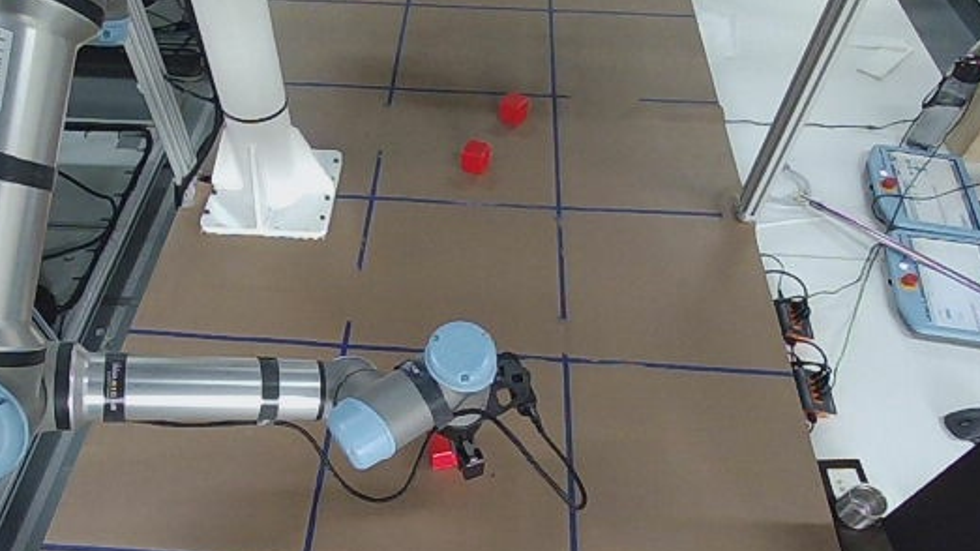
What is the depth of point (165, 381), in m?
0.753
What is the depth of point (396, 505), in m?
1.077
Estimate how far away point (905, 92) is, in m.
1.892
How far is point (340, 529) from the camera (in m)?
1.057
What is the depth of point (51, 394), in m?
0.701
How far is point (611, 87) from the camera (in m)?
1.721
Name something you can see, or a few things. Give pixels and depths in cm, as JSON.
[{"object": "black monitor", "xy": [967, 540], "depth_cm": 85.7}, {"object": "metal cup", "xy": [861, 506], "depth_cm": 108.7}, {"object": "black computer mouse", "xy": [973, 424], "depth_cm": 125.8}, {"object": "orange connector block", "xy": [793, 310], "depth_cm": 138.7}]
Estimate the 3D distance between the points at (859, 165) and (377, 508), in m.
1.485
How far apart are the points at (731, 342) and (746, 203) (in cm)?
34.7
